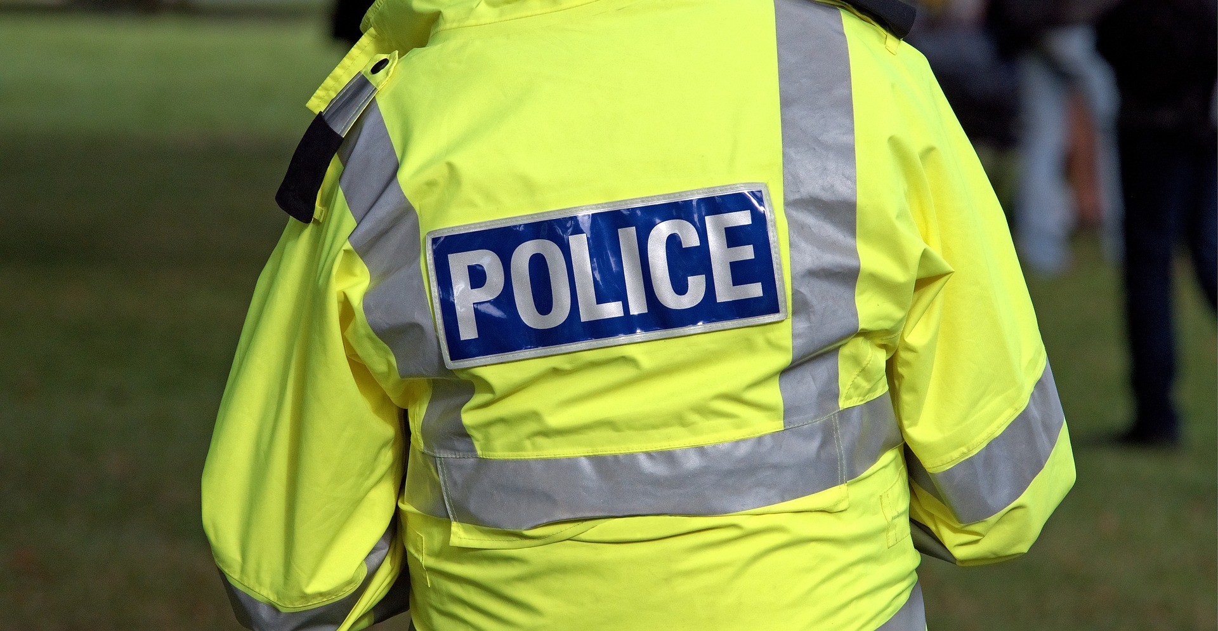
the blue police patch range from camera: 1.45 meters
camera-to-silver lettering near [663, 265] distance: 1.44 meters
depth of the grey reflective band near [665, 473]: 1.45 meters
